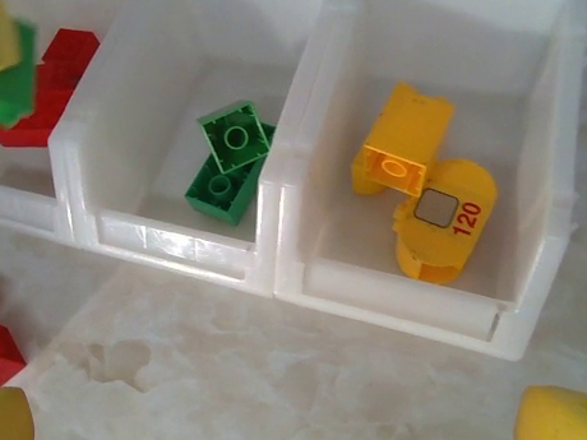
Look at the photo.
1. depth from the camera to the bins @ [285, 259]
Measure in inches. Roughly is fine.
roughly 10 inches
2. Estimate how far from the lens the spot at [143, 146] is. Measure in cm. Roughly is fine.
roughly 31 centimetres
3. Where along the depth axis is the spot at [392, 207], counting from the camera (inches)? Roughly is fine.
roughly 12 inches
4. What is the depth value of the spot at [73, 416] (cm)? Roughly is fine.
roughly 28 centimetres
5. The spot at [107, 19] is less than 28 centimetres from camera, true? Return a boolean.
false
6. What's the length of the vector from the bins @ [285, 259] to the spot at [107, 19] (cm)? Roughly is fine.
roughly 24 centimetres
